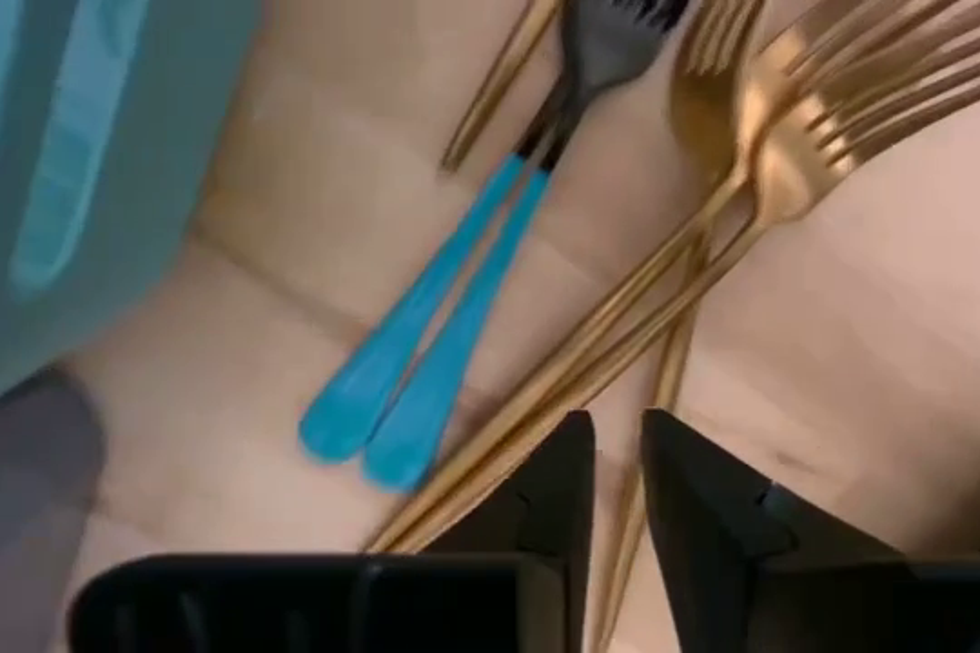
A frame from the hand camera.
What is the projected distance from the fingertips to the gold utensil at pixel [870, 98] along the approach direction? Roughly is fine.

5 cm

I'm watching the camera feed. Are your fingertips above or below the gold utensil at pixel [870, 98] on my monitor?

below

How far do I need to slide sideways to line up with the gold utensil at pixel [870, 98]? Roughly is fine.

right: 6 cm

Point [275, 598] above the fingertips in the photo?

no

